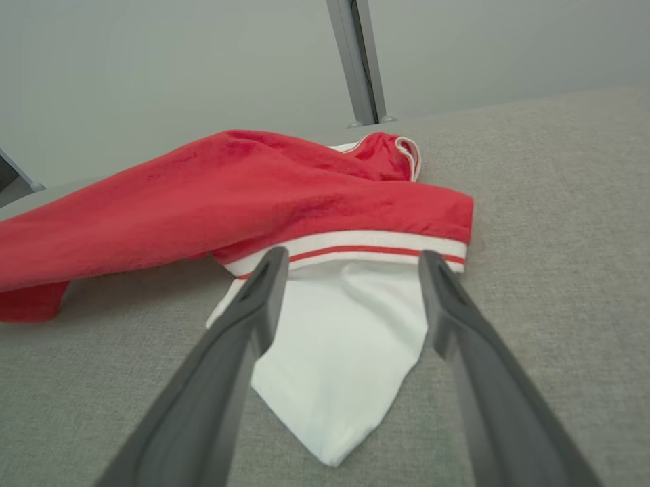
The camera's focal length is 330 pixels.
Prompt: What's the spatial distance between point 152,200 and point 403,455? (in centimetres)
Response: About 22.3 cm.

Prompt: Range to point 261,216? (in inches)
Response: 8.0 in from the camera.

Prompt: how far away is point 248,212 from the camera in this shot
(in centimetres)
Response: I'd say 20.4 cm.

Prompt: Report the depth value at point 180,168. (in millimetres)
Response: About 255 mm from the camera.

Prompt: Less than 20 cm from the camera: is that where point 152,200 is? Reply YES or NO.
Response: NO

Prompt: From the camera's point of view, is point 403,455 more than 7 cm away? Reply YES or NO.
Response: YES

